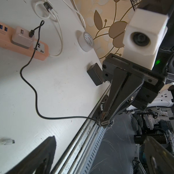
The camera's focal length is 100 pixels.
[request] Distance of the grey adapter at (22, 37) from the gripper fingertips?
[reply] 11.6 in.
